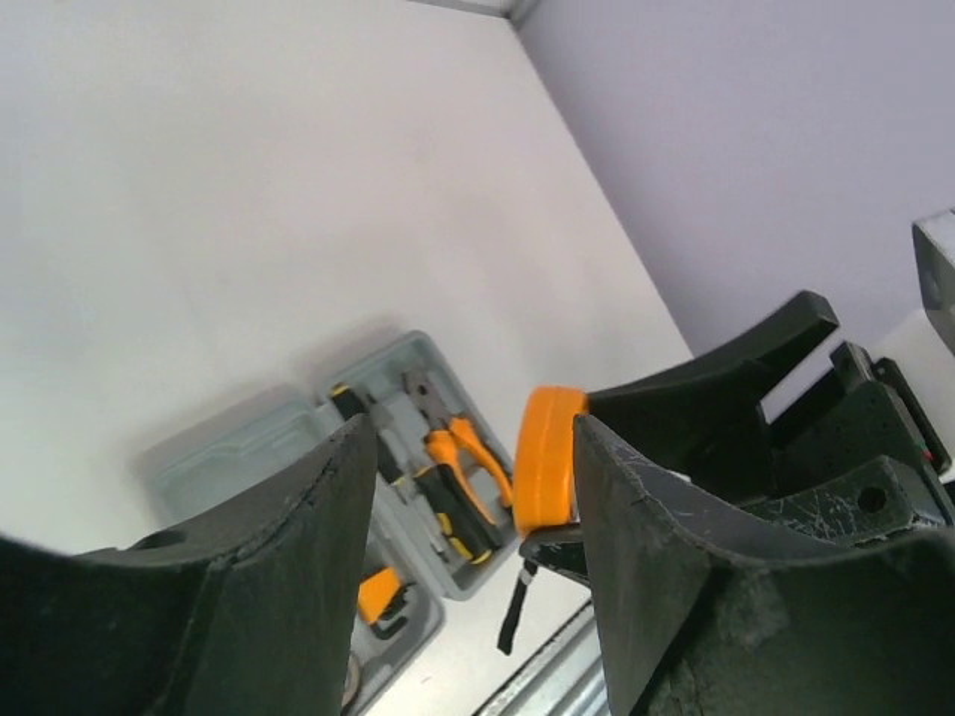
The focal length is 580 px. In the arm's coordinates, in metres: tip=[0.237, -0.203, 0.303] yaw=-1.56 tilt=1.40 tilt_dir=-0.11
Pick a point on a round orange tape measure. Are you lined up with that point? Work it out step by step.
Round orange tape measure: pixel (545, 443)
Spot straight below the gripper: (211, 569)
Gap right in the image ≈ 0.052 m
Gap up in the image ≈ 0.016 m
Image right, in the arm's axes = (cos(yaw), sin(yaw)) = (cos(-1.56), sin(-1.56)) = (0.011, -1.000)
Image up, in the arm's axes = (-sin(yaw), cos(yaw)) = (1.000, 0.011)
Move = gap right × image right + gap up × image up = 0.052 × (0.011, -1.000) + 0.016 × (1.000, 0.011) = (0.017, -0.052) m
Goal = tip + move = (0.237, -0.203) + (0.017, -0.052) = (0.254, -0.255) m
Length of the move = √(0.017² + (-0.052)²) = 0.055 m
Lined up (within 0.02 m)? 0.055 ≥ 0.02, so no
